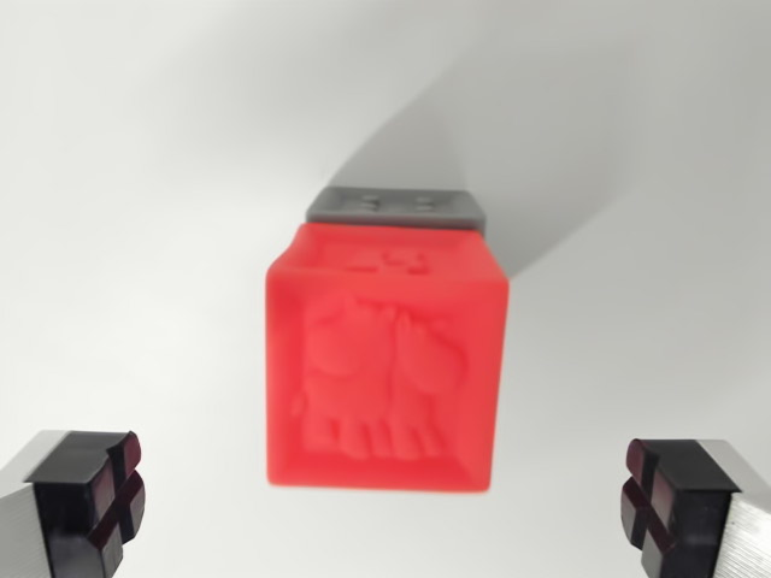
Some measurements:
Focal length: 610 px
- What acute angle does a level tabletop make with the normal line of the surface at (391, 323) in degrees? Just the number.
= 89
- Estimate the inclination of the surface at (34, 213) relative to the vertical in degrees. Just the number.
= 90
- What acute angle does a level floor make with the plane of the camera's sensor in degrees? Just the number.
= 16
